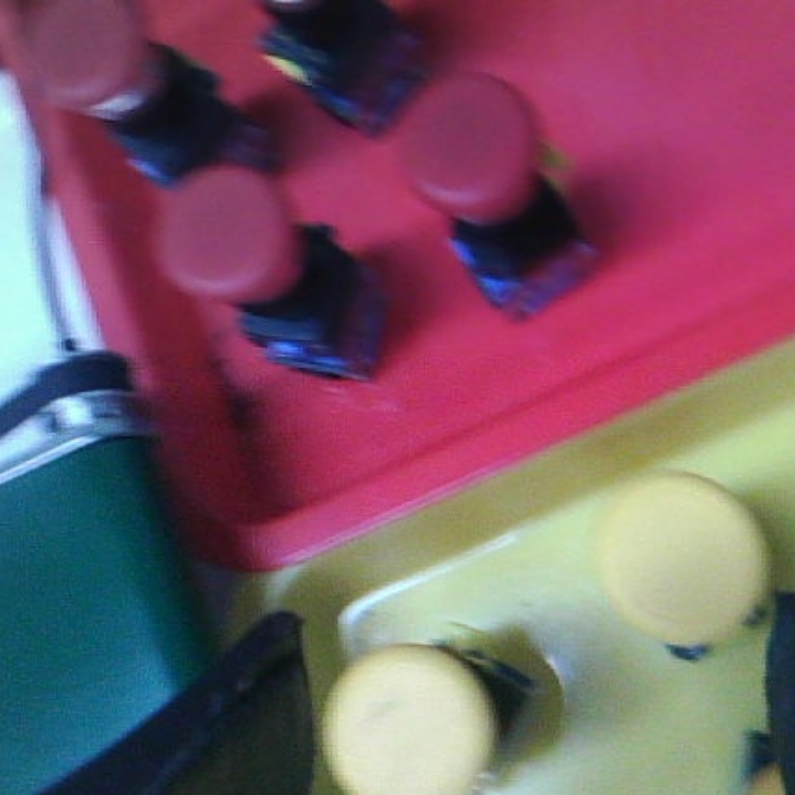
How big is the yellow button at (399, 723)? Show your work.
Actual span ~ 3.9 cm
Opposite edges: (346, 671), (470, 794)
Apparent span = sqrt((470 - 346)**2 + (794 - 671)**2) = 175 px
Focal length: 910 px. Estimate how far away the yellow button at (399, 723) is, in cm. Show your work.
Depth = focal length * actual span / apparent span = 910 * 3.9 / 175 = 20.3 cm
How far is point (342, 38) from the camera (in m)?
0.286
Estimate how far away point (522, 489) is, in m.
0.275
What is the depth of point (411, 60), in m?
0.316
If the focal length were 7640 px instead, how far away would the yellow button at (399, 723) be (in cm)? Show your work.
Depth = focal length * actual span / apparent span = 7640 * 3.9 / 175 = 170.3 cm
